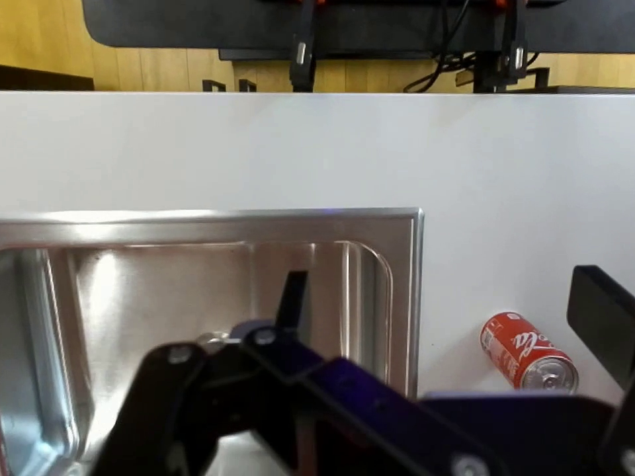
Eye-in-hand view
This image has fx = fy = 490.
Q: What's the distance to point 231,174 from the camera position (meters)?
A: 0.48 meters
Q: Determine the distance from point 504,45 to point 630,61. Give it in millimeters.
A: 1110 millimeters
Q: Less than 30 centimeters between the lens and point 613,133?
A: no
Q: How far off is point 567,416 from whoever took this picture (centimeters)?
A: 9 centimeters
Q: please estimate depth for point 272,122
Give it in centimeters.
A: 47 centimeters
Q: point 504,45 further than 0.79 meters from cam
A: no
